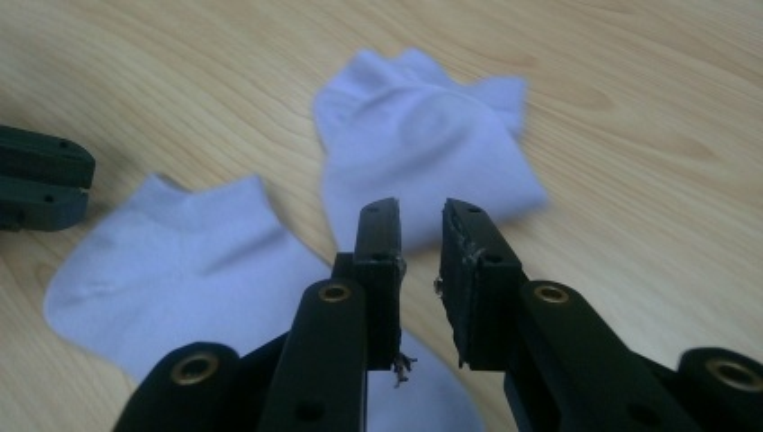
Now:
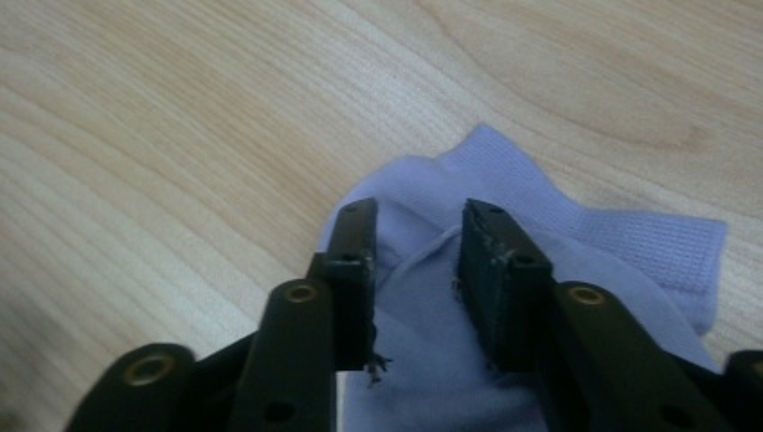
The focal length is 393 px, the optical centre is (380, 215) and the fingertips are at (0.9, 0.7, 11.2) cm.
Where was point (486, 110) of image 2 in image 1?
[415, 39]
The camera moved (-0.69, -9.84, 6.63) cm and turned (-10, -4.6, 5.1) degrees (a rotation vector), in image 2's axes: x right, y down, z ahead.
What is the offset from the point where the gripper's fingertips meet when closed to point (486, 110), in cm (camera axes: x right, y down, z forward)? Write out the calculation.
Match in image 1: (415, 39)
Lens distortion: small
With the camera's turn undone = (415, 39) rotated by (10, 4.6, -5.1) degrees = (432, -58)
Shift in y = -58 - 110 = -168 px
Pixels from centre = -58 - 215 = -273 px
Depth = (focal length * move down - pixels from centre * move ahead) / shift = (393 * (-9.84) - (-273) * 6.63) / (-168) = (-3867.12 - (-1809.99)) / (-168) = -2057.13 / (-168) = 12.2 cm
Right of the camera = (x - centre x) * depth / focal length = (486 - 380) * 12.2 / 393 = 3.3 cm
Down from the camera = (y - centre y) * depth / focal length = (110 - 215) * 12.2 / 393 = -3.3 cm
Offset = (right, down, depth) - fingertips = (3.3, -3.3, 12.2) - (0.9, 0.7, 11.2) = (2.4, -4.0, 1.0) cm
Would closing now pinch that exact spot? no
